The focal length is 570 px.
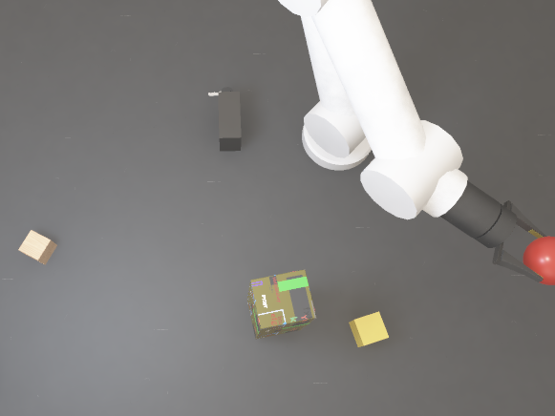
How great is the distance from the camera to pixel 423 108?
43.32 inches

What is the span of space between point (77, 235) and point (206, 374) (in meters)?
0.331

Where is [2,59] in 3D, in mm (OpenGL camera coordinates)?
(-533, 288, -1066)

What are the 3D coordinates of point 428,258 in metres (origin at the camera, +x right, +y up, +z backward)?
(0.263, -0.088, -1.013)

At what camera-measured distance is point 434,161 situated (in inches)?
31.76

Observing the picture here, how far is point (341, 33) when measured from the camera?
2.410 ft

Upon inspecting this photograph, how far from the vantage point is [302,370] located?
93.8 cm

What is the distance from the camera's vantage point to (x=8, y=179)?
99.5 centimetres

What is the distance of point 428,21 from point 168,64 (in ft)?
1.718

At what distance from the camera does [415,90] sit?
111.1 centimetres

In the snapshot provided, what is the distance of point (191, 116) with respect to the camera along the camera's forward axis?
105.9cm

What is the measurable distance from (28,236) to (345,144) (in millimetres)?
552

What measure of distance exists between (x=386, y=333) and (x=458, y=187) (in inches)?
10.43

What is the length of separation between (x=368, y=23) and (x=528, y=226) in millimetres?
412

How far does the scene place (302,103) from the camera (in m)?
1.085

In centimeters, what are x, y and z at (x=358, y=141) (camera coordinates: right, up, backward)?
(13.4, 11.0, -95.3)

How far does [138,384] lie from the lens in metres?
0.909

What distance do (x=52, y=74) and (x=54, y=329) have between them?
0.486 m
